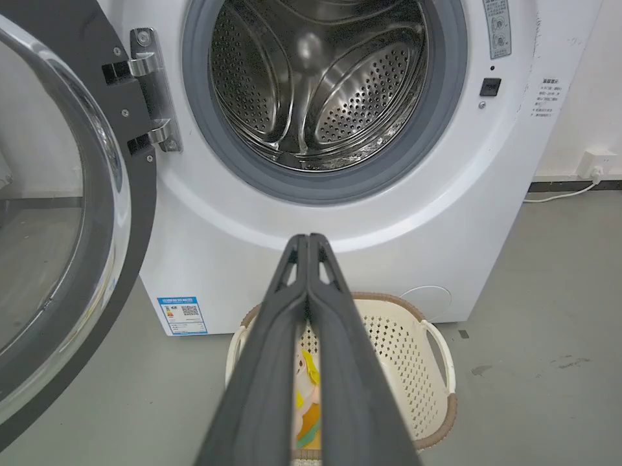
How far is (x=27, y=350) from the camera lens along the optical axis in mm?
265

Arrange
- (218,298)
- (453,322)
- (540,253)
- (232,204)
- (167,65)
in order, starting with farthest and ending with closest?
(540,253), (453,322), (218,298), (232,204), (167,65)

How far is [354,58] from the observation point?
0.675 metres

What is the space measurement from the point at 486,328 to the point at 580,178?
2.572ft

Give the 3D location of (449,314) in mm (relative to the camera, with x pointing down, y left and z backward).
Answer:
(163, -274, -627)

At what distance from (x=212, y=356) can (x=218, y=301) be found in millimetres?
139

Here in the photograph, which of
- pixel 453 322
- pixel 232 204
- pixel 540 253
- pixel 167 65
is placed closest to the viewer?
pixel 167 65

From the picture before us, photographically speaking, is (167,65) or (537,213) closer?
(167,65)

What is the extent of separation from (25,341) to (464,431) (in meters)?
0.603

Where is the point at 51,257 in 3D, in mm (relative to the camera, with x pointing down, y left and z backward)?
(23, 248, -298)

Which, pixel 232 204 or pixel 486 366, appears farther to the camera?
pixel 486 366

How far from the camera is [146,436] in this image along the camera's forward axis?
0.515 m

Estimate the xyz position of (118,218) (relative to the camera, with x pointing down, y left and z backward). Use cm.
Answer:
(-1.2, 16.5, -27.0)

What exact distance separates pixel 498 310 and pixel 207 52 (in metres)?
0.751

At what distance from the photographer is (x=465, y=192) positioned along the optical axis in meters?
0.452

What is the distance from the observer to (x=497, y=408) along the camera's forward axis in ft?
1.767

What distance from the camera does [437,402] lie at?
0.430m

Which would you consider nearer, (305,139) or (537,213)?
(305,139)

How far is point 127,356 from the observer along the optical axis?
0.628 m

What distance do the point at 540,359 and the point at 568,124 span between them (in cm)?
77.3

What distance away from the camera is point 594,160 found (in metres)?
0.999

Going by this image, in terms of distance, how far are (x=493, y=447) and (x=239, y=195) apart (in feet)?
1.837

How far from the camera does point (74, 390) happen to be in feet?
1.886
